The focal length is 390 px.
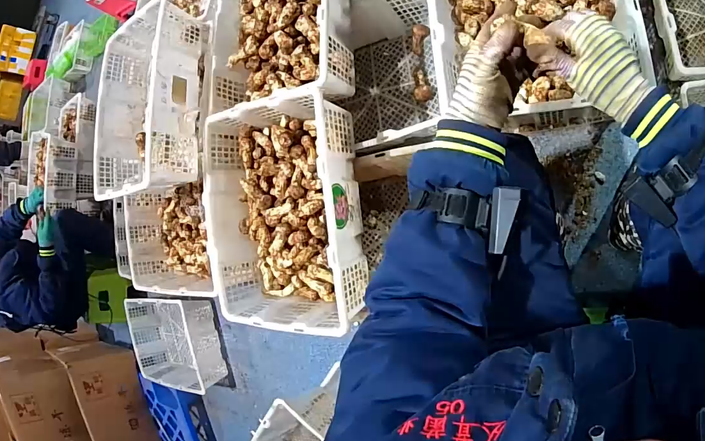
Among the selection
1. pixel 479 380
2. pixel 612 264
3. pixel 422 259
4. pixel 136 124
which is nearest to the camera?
pixel 479 380

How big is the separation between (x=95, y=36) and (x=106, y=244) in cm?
145.8

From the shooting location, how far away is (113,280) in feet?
5.082

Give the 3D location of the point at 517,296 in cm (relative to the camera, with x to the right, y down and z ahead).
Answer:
(18.2, 9.0, 40.9)

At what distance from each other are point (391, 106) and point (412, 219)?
677 millimetres

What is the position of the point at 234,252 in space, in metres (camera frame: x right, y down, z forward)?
(-0.295, 0.084, 0.944)

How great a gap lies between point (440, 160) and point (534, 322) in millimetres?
232

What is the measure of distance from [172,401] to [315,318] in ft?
3.867

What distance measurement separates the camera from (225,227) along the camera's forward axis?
0.926 m

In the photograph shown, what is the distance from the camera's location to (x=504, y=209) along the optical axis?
35.8cm

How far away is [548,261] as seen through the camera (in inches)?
17.05

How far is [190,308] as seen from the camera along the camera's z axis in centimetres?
138.1

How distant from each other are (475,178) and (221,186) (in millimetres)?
694

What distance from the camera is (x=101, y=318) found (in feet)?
4.956

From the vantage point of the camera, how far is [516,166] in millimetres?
421

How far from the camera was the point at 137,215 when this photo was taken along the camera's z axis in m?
1.191

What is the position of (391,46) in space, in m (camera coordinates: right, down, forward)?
(0.096, -0.469, 0.988)

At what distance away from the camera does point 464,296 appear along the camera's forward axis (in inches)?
14.22

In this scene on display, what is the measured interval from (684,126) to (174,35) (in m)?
1.018

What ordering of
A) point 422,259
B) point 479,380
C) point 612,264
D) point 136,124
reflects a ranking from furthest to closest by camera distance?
point 136,124 → point 612,264 → point 422,259 → point 479,380

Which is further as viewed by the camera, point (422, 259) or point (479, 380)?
point (422, 259)
